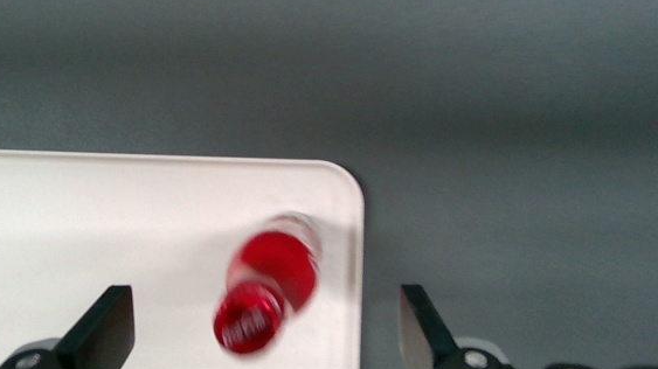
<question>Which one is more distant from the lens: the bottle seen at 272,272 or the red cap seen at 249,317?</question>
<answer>I think the bottle.</answer>
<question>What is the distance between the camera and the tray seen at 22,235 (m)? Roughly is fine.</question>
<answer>Roughly 0.37 metres from the viewpoint.</answer>
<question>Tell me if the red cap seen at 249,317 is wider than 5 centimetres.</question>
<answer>no</answer>
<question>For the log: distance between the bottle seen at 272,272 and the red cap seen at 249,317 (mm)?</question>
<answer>Looks like 38 millimetres.</answer>
